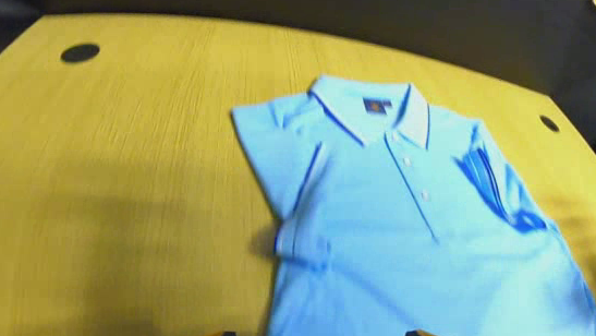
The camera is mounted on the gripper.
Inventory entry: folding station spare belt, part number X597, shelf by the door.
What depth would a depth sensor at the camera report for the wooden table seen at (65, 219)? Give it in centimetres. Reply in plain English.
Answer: In camera coordinates, the wooden table seen at (65, 219) has a depth of 23.1 cm.
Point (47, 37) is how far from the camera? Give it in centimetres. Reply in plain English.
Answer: In this image, the depth of point (47, 37) is roughly 37.9 cm.
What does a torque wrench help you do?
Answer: It helps you tighten a bolt or nut to a set amount of turning force.
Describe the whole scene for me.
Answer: A light blue polo shirt with a buttoned placket and dark trim lies on a wooden surface, with its sleeves folded unevenly. The surface has a dark round spot on either side, and the area behind it is dark. The image is a little blurry.
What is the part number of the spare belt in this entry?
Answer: The part number is X597.
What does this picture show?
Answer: A light blue short-sleeved polo shirt is lying on a yellowish wooden table.
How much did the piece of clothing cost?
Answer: The photo doesn't show what it cost.
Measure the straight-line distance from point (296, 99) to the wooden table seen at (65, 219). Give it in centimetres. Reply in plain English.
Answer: The segment joining point (296, 99) and the wooden table seen at (65, 219) has a length of 28.4 cm.
